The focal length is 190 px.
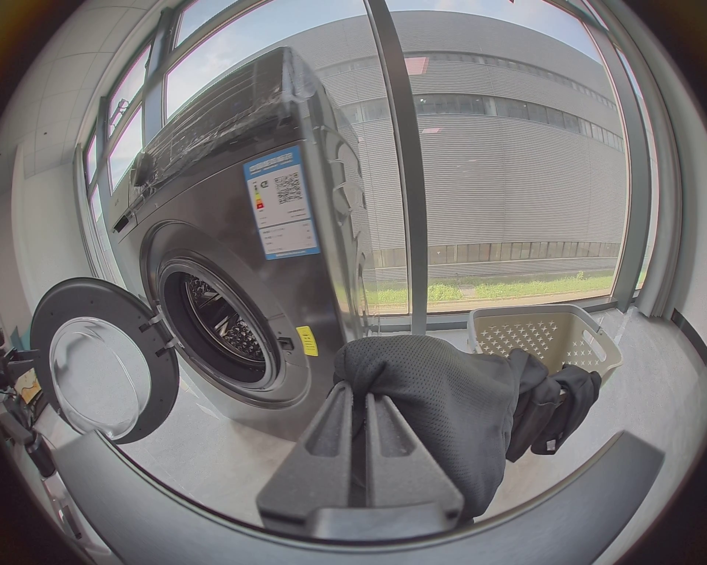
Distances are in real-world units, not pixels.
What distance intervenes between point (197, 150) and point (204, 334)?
18.50 inches

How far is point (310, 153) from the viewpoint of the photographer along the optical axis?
16.1 centimetres

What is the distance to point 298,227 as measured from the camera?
0.618ft

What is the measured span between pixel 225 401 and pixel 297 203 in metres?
0.64

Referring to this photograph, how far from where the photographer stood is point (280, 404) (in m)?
0.38

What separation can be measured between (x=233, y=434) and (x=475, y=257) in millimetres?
1226

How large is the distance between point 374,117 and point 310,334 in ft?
2.63

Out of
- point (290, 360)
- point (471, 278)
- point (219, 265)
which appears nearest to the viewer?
point (219, 265)

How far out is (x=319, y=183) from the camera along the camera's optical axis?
17.8cm

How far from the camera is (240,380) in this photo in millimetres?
393

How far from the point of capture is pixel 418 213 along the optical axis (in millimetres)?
633

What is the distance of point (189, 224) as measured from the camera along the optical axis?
21.0cm

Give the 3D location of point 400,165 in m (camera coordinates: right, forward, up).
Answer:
(0.167, 0.623, 0.424)

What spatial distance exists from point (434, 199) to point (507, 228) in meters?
0.34

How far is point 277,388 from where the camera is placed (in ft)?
1.14

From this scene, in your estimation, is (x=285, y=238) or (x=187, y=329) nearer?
(x=285, y=238)

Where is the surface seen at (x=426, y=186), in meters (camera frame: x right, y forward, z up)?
(0.278, 0.674, 0.372)

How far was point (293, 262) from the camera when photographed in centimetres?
20.6

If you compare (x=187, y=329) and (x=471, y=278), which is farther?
(x=471, y=278)

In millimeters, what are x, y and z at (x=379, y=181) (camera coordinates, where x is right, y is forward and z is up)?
(99, 704, 397)

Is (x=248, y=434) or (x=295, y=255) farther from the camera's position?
(x=248, y=434)

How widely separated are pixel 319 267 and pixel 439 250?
0.71 meters

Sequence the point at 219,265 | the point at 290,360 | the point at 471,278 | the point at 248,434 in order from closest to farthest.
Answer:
the point at 219,265
the point at 290,360
the point at 248,434
the point at 471,278
